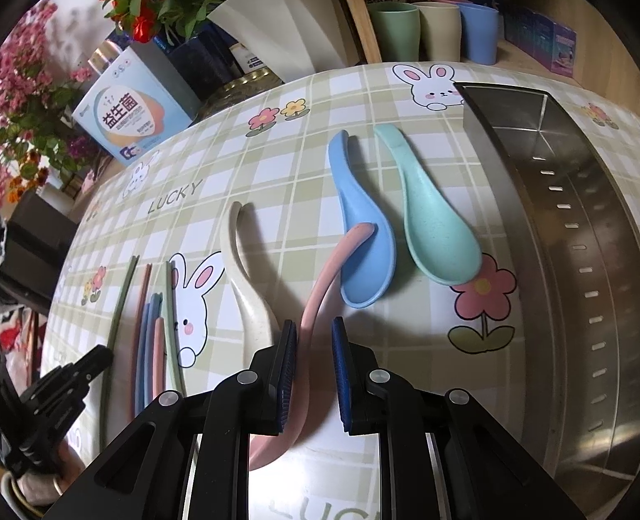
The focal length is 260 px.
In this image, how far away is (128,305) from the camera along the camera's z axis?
0.656 ft

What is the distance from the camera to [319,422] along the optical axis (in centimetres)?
11.1

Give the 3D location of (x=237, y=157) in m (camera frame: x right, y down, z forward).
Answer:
(-0.084, -0.106, 0.240)

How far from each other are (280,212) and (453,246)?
0.120m

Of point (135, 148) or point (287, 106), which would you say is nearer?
point (287, 106)

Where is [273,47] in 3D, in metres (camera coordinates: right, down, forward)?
(-0.057, -0.275, 0.243)

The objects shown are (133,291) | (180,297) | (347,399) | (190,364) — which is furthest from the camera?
(133,291)

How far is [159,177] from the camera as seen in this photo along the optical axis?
298mm

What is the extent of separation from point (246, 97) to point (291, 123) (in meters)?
0.244

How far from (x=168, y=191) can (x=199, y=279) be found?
15.9 centimetres

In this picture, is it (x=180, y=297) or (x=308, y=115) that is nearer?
(x=180, y=297)

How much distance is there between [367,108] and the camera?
215 mm

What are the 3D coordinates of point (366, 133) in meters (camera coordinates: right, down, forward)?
(0.039, -0.107, 0.196)

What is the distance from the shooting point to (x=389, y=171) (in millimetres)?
170

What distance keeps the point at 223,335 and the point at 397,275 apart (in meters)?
0.113

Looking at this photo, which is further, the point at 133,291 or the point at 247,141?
the point at 247,141

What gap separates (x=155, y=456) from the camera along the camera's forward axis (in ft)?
0.127

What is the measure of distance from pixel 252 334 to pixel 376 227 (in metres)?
0.090

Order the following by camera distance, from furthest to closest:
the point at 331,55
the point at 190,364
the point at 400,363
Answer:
the point at 331,55 > the point at 190,364 > the point at 400,363

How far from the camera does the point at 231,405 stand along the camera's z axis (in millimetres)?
61

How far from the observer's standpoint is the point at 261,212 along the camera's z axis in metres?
0.189

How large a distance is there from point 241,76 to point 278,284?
0.548 metres

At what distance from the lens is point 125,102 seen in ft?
1.094
